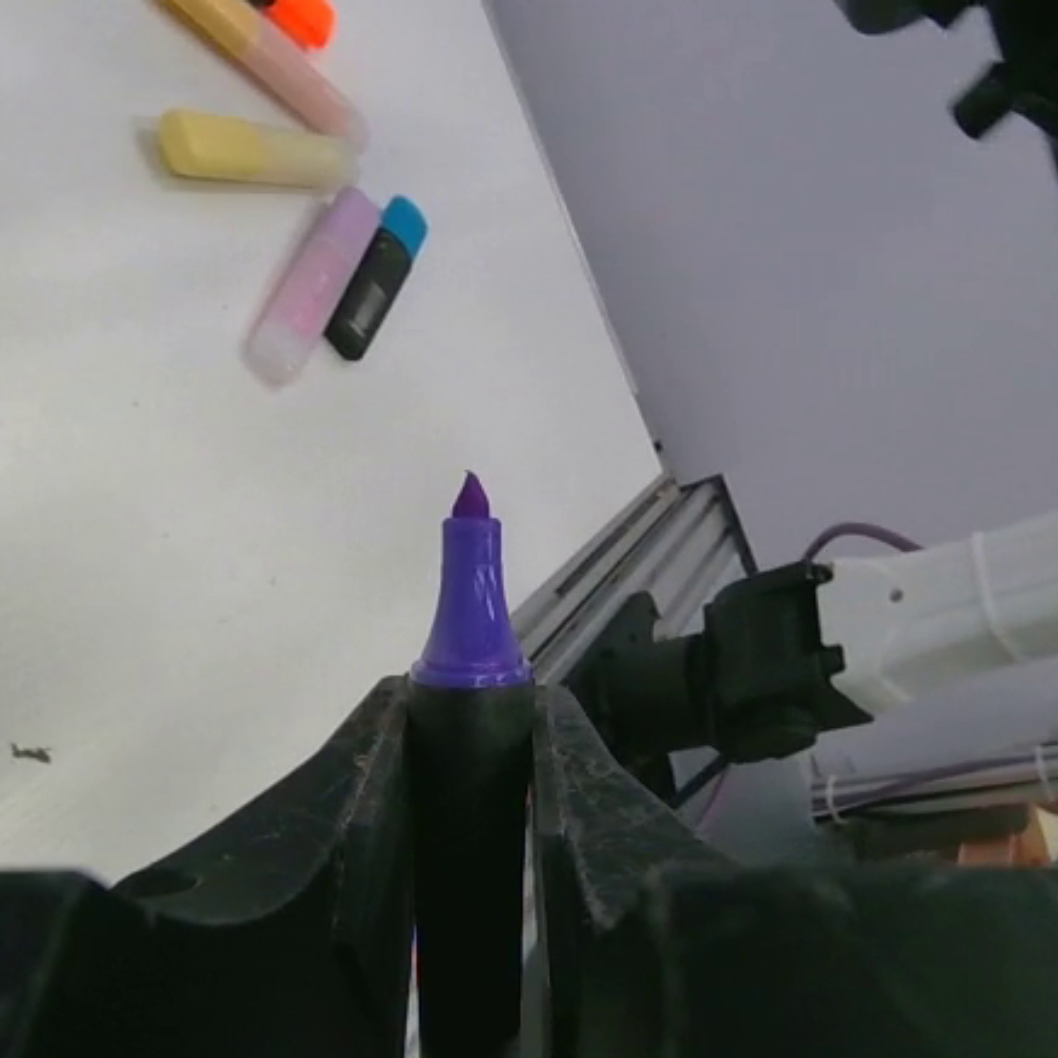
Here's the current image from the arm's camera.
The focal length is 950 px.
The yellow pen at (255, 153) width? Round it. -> 1 inch wide.
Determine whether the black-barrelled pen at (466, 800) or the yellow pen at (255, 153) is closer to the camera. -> The black-barrelled pen is the nearer one.
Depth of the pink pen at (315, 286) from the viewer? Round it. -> Roughly 16 inches from the viewpoint.
